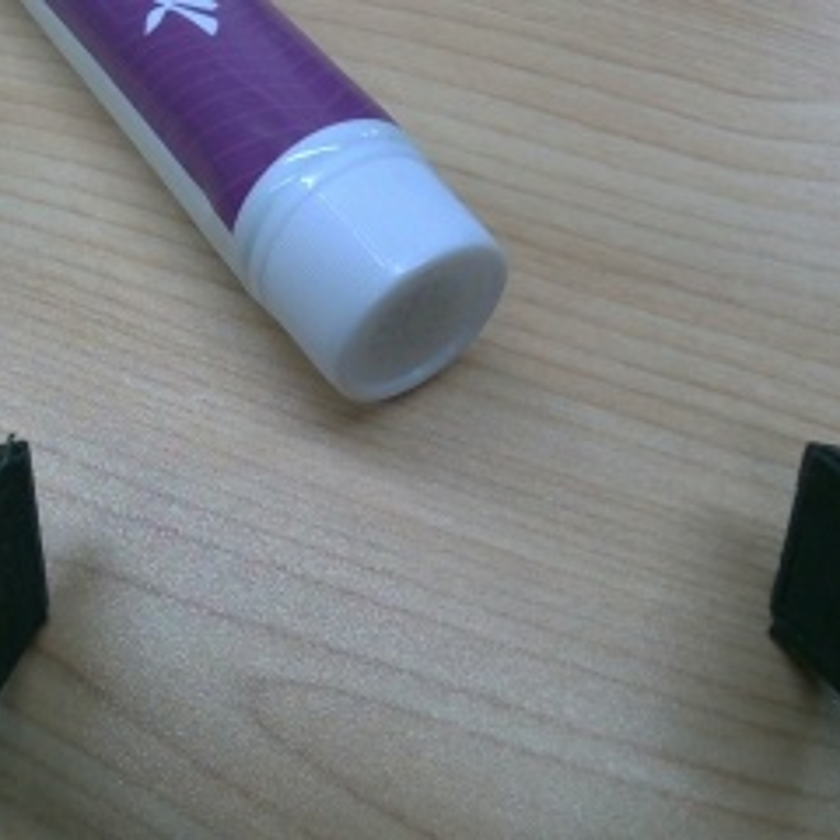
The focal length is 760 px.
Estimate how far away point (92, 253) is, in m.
0.123
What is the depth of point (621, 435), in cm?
10.7
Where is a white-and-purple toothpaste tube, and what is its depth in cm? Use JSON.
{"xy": [358, 250], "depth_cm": 8.8}
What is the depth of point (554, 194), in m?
0.128
